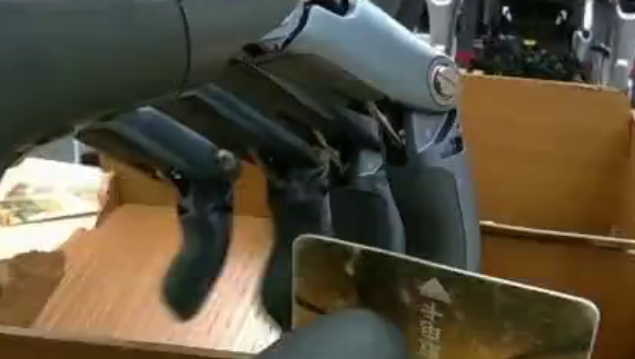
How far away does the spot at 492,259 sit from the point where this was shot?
15.5 cm
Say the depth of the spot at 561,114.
21.4 cm
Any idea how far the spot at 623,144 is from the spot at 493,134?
4.3 cm
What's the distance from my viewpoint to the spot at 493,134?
22.0 cm
